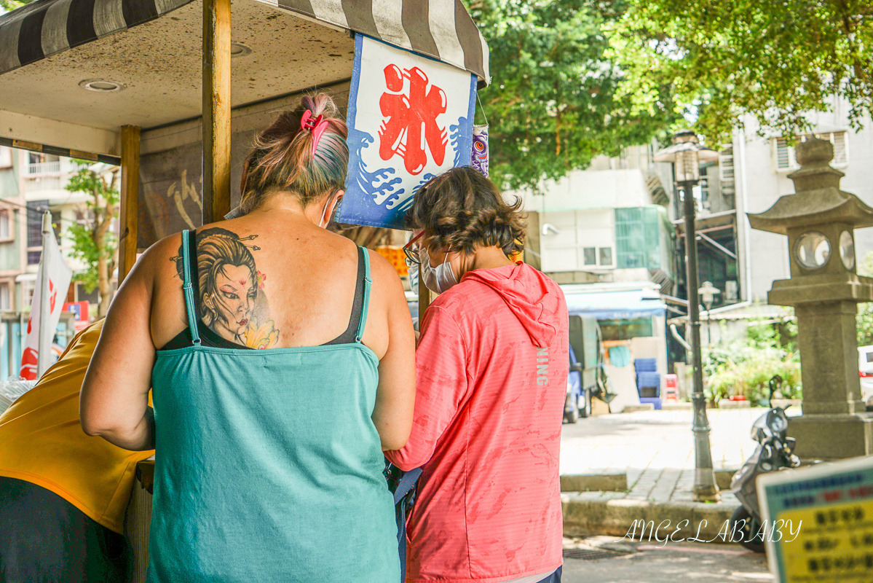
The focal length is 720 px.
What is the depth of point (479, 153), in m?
3.15
